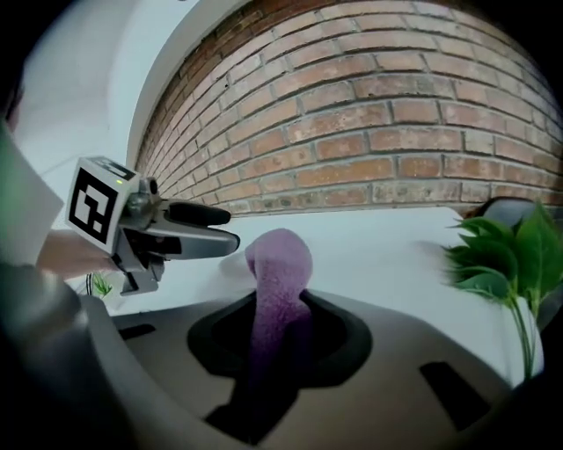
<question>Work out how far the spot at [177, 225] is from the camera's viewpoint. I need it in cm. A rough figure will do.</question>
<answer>11 cm</answer>
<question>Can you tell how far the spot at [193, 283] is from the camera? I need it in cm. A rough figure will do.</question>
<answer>22 cm</answer>
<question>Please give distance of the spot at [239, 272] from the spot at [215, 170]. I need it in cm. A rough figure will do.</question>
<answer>40 cm</answer>
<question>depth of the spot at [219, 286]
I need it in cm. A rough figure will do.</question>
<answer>20 cm</answer>
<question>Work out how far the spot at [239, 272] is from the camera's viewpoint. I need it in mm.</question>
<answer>224 mm</answer>
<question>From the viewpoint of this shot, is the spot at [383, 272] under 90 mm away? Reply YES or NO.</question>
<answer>NO</answer>
